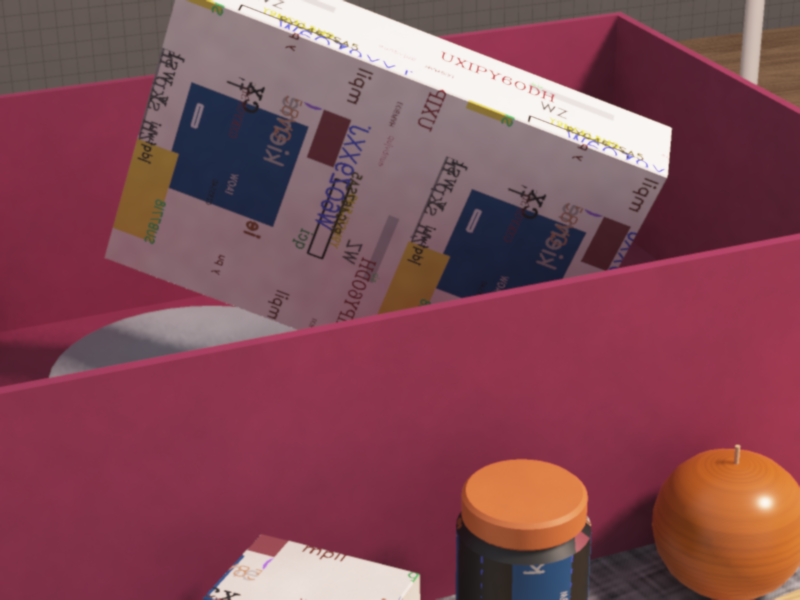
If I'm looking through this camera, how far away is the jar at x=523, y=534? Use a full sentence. The range from the camera to the jar at x=523, y=534 is 75.8cm.
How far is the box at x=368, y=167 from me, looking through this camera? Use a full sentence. The scene depth at the box at x=368, y=167 is 93.8cm.
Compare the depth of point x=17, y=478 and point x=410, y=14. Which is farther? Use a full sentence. Of the pair point x=17, y=478 and point x=410, y=14, the one farther out is point x=410, y=14.
